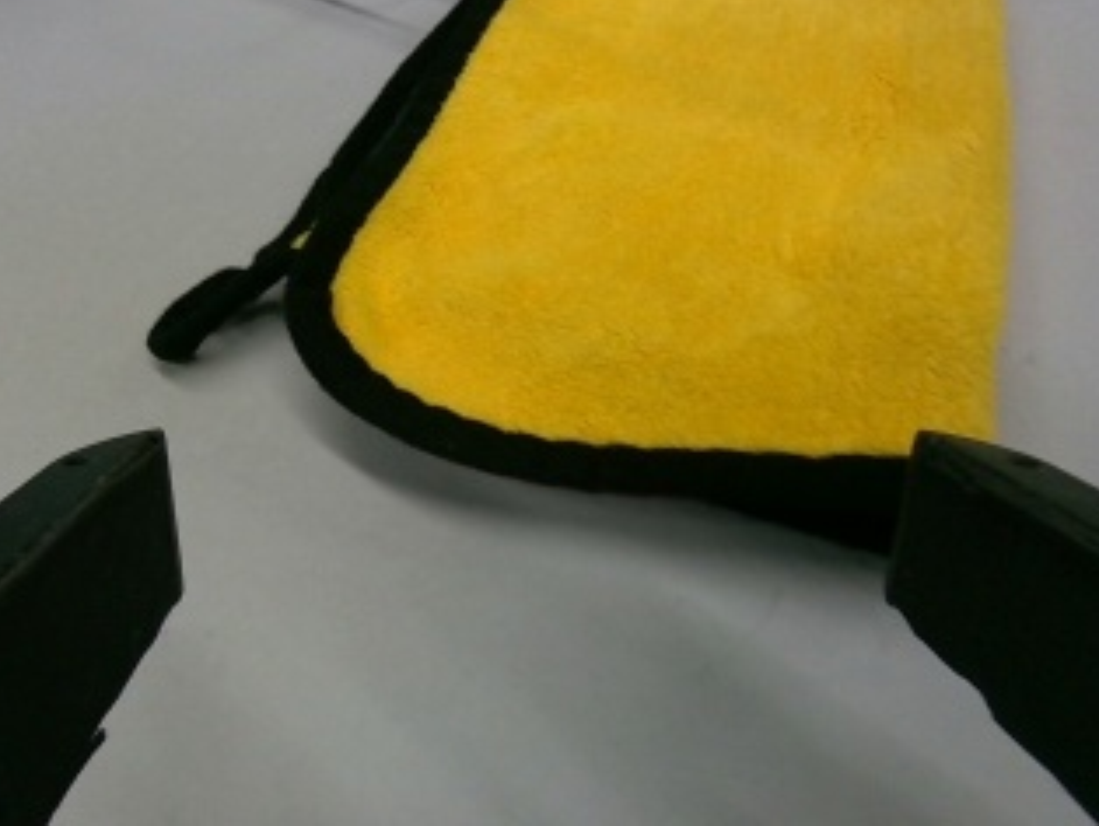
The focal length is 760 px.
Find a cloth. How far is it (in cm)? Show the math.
Position in the image: (698, 232)
Edge pixels: (246, 269), (1006, 269)
Size in the image = 1006 − 246 = 760 px
Actual size ≈ 16.5 cm
Depth = focal length × actual size ÷ size in the image = 760 × 16.5 ÷ 760 = 16.5 cm
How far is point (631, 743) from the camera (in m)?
0.13
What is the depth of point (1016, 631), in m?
0.07
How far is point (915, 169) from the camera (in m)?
0.17
